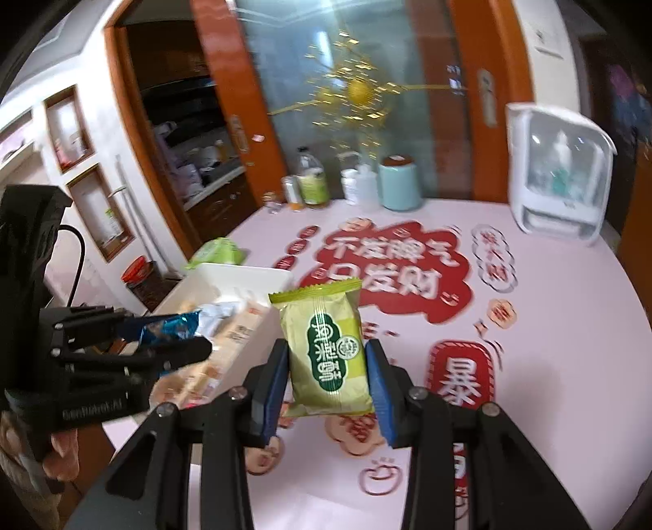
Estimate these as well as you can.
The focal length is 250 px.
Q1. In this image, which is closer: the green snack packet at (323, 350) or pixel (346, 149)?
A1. the green snack packet at (323, 350)

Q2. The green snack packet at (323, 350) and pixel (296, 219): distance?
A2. about 65.5 cm

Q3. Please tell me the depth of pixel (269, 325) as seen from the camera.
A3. about 32.2 cm

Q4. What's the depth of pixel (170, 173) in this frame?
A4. about 111.2 cm

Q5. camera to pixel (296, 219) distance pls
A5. about 72.5 cm

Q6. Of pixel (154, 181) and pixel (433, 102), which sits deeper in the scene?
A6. pixel (154, 181)

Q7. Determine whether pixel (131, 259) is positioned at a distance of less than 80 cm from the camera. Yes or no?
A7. no

